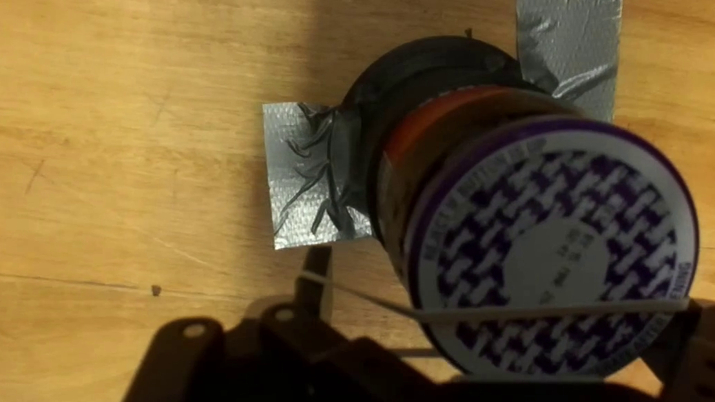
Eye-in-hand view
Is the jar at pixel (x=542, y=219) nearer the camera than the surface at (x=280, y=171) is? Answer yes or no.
Yes.
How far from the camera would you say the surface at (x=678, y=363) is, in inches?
3.6 in.
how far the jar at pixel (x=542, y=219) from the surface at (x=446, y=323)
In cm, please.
3.2 cm.
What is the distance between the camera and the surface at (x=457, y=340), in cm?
11.9 cm.
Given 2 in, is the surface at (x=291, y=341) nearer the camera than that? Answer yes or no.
No.
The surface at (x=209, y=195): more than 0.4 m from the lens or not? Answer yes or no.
No.
